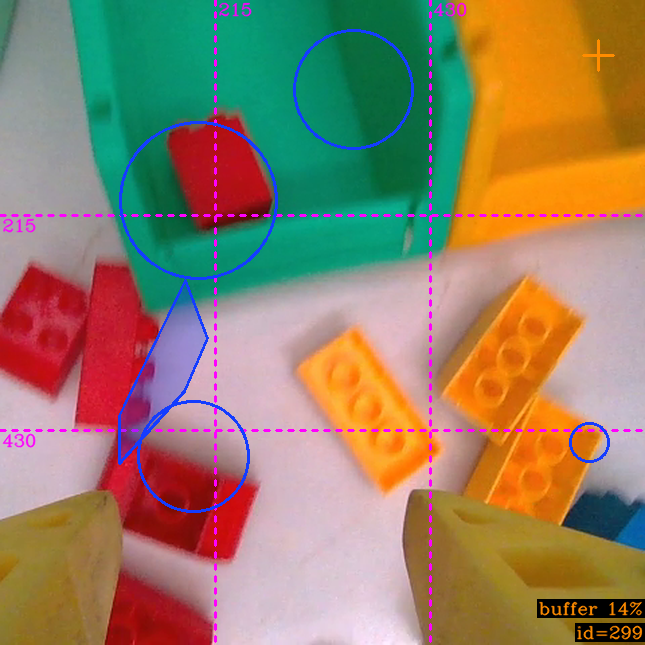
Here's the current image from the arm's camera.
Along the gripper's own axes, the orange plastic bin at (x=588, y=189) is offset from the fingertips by 130 mm to the right, 30 mm up and 141 mm forward.
